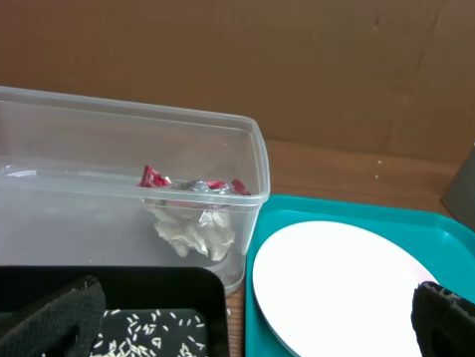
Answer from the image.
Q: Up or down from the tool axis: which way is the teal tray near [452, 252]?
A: down
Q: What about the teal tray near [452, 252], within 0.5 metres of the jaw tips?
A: yes
